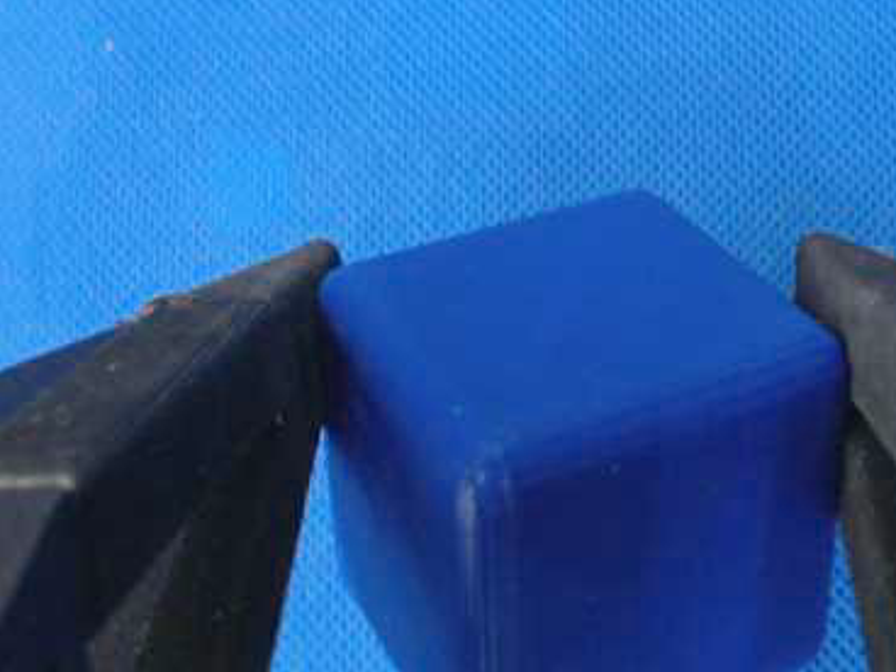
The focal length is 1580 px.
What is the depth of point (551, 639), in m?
0.123
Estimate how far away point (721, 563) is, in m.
0.130
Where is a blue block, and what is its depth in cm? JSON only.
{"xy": [580, 463], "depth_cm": 11.8}
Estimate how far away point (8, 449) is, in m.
0.096
